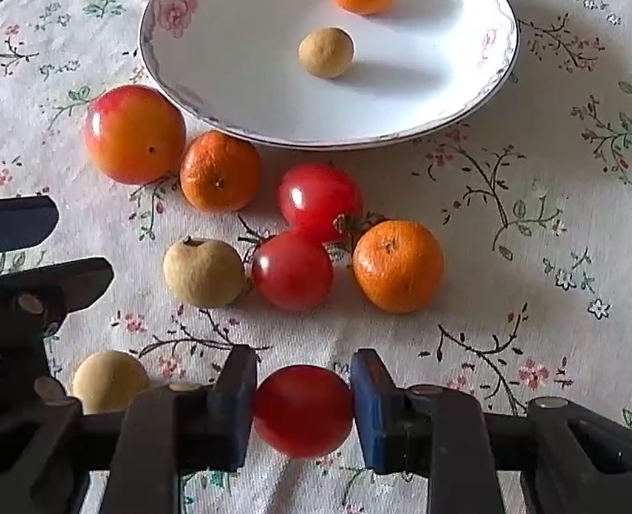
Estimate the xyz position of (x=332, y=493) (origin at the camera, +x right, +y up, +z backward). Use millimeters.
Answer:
(6, -80, -183)

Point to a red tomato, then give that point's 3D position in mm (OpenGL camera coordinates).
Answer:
(302,409), at (-3, -35, -128)

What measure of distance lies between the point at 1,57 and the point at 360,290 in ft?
0.823

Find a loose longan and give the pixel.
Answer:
(110, 380)

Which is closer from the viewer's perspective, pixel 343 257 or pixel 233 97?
pixel 343 257

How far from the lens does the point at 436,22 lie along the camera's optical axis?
28.6 centimetres

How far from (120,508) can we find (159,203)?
0.195m

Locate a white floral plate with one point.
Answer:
(458, 93)

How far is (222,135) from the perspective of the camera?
221mm

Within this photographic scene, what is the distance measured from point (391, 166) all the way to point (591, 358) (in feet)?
0.382

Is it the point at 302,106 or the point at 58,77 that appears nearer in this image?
the point at 302,106

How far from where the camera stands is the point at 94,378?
0.181 meters

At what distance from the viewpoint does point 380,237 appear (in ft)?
0.670

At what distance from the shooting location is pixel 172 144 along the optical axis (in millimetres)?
230

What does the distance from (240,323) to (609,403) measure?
14.4 cm

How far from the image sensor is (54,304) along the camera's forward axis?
0.144 metres

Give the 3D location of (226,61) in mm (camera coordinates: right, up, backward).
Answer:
(-45, 97, -274)

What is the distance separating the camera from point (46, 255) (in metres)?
0.230

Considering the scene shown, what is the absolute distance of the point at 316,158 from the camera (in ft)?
0.826

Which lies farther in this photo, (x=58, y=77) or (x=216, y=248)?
(x=58, y=77)
